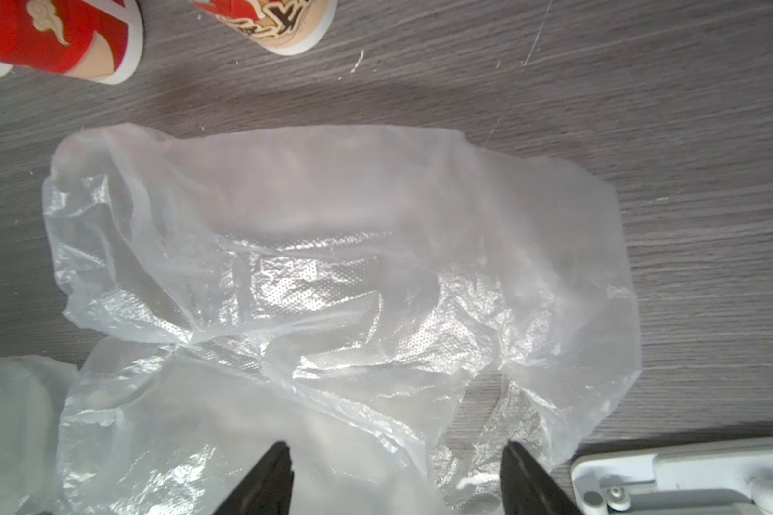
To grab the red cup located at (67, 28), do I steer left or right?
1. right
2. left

2

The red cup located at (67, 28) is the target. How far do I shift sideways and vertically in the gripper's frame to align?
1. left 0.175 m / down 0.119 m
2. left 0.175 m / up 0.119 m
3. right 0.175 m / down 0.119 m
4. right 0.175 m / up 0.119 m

2

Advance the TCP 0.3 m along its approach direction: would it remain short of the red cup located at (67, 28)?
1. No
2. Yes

1

